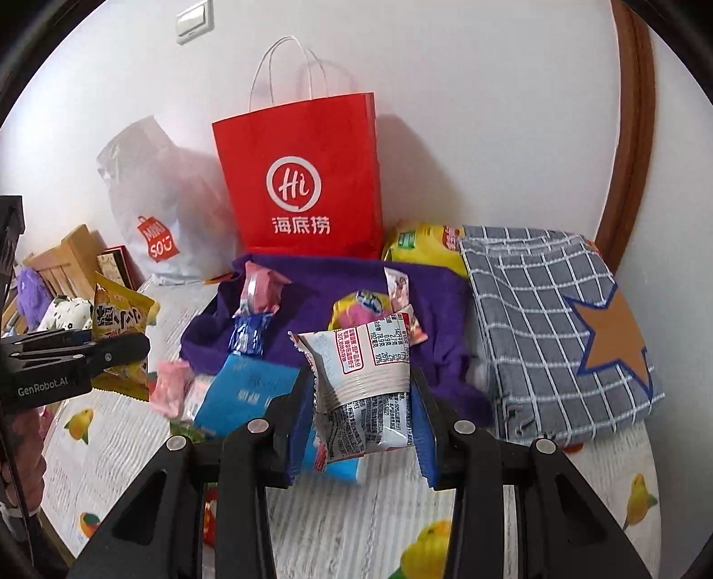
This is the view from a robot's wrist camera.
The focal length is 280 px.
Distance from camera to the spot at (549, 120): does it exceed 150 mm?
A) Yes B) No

A

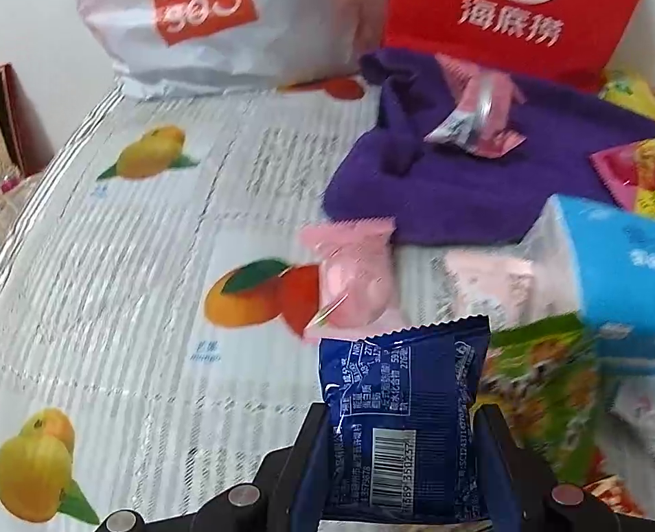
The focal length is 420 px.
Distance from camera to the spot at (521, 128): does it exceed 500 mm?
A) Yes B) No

B

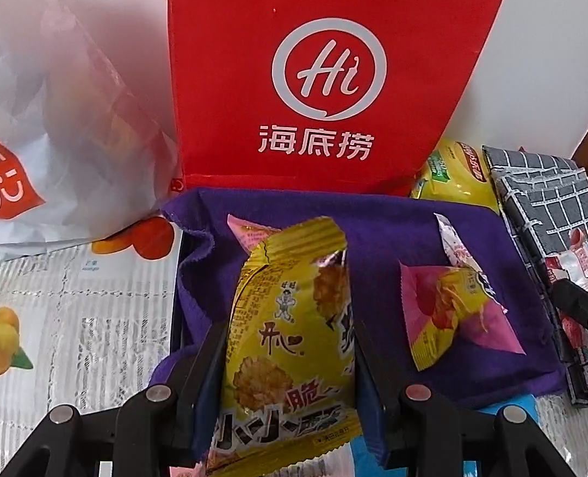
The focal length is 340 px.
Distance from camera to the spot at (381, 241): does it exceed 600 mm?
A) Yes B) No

B

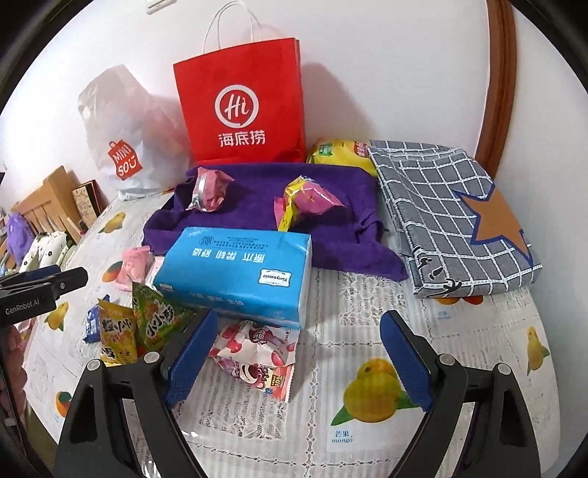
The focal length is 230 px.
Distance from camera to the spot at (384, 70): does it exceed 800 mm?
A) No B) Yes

A

